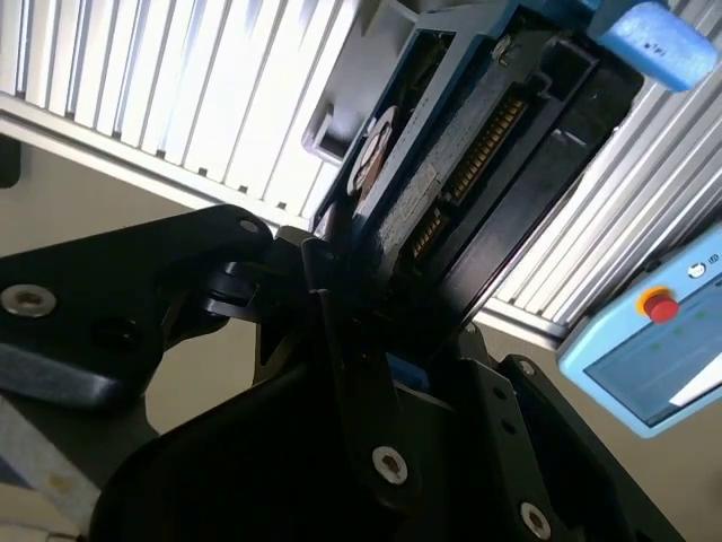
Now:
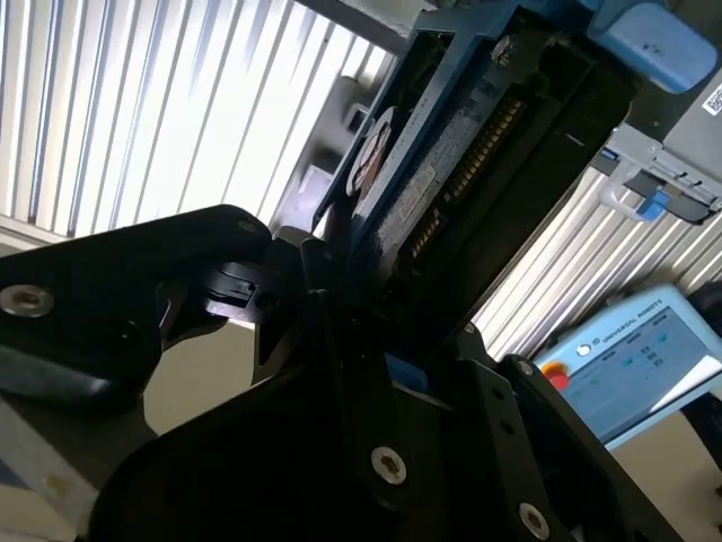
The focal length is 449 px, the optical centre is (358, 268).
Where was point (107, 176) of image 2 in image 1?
[114, 33]
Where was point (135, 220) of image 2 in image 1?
[149, 97]
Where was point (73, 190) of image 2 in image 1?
[71, 52]
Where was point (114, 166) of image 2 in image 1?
[123, 17]
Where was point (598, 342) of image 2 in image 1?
[716, 260]
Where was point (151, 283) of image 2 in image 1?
on the gripper
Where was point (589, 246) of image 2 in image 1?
[711, 136]
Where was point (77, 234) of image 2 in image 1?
[75, 117]
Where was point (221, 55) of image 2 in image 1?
out of view
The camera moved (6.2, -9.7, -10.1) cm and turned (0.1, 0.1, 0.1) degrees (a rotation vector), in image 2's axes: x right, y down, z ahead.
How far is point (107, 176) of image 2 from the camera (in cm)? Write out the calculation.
Match in image 1: (114, 33)
Lens distortion: small
With the camera's turn undone = (114, 33) rotated by (-0.1, -0.1, -0.1) degrees = (113, 34)
Disparity in y = 34 - 176 = -142 px
Pixels from centre = 34 - 268 = -234 px
Depth = (focal length * move down - pixels from centre * move ahead) / disparity = (449 * (-9.7) - (-234) * (-10.1)) / (-142) = (-4355.3 - 2363.4) / (-142) = -6718.7 / (-142) = 47.3 cm
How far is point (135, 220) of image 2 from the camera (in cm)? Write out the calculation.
Match in image 1: (149, 97)
Lens distortion: small
With the camera's turn undone = (149, 97) rotated by (-0.1, -0.1, -0.1) degrees = (148, 98)
Disparity in y = 98 - 220 = -122 px
Pixels from centre = 98 - 268 = -170 px
Depth = (focal length * move down - pixels from centre * move ahead) / disparity = (449 * (-9.7) - (-170) * (-10.1)) / (-122) = (-4355.3 - 1717) / (-122) = -6072.3 / (-122) = 49.8 cm
